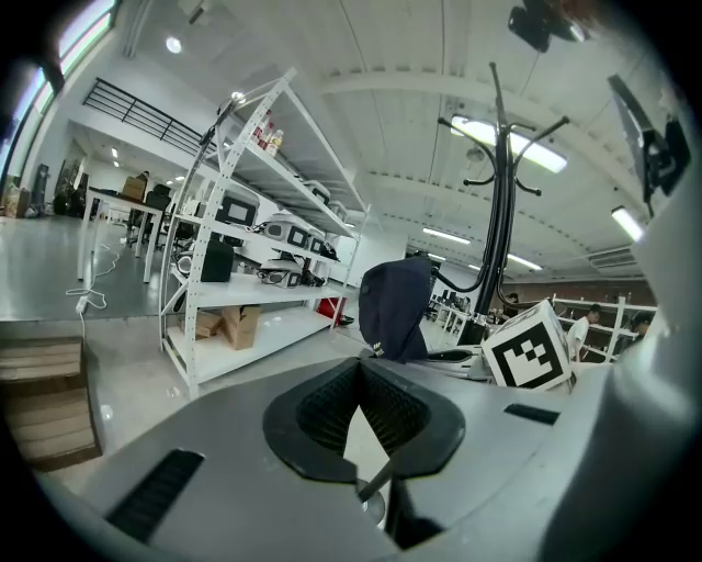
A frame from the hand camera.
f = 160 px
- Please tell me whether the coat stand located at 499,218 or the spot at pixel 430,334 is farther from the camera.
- the spot at pixel 430,334
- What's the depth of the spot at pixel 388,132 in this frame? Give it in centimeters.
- 178.3 cm
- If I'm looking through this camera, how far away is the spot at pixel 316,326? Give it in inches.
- 79.0 in
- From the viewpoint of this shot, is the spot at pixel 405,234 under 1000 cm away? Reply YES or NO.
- YES
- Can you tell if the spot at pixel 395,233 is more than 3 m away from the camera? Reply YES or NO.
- YES
